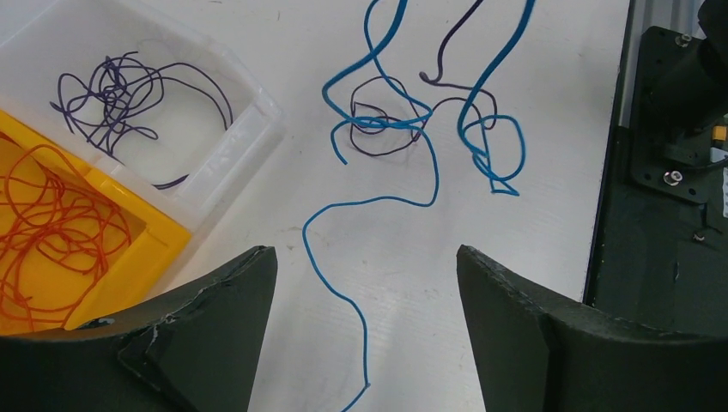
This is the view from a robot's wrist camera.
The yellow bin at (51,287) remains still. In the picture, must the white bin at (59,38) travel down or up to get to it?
down
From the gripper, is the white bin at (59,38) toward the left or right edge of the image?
left
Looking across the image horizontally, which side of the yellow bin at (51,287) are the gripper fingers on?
right
